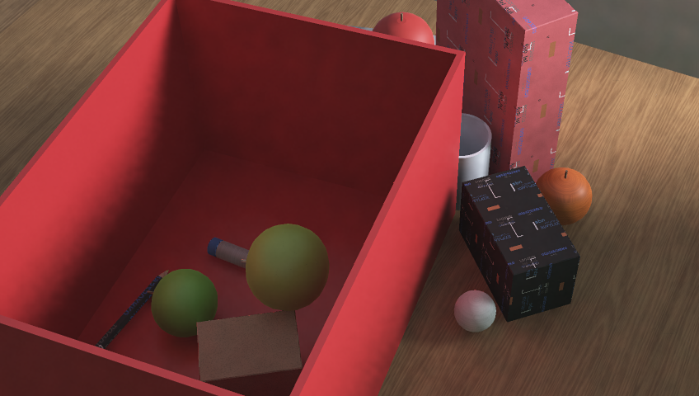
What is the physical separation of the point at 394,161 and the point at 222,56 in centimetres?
20.5

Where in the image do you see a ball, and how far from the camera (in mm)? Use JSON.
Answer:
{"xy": [475, 311], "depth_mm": 974}

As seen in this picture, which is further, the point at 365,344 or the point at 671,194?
the point at 671,194

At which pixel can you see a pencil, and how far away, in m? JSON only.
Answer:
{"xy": [129, 313], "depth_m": 1.014}

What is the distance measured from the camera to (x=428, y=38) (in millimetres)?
1213

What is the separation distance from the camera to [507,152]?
3.516ft

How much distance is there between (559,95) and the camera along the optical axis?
40.74 inches

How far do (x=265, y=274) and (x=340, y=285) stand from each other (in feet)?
0.556

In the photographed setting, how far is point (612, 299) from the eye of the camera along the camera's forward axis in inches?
40.26

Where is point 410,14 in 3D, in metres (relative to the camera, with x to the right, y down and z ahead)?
(0.072, -0.216, 1.225)

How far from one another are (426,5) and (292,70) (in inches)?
14.60

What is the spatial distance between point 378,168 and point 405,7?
1.106 ft

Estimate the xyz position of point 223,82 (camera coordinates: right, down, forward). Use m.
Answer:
(-0.131, -0.120, 1.083)

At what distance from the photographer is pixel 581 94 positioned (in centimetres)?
122.2

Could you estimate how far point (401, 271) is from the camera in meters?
0.920

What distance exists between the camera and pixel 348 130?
1065 millimetres

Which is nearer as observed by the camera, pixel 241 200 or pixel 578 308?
pixel 578 308

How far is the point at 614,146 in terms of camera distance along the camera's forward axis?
1.163 meters
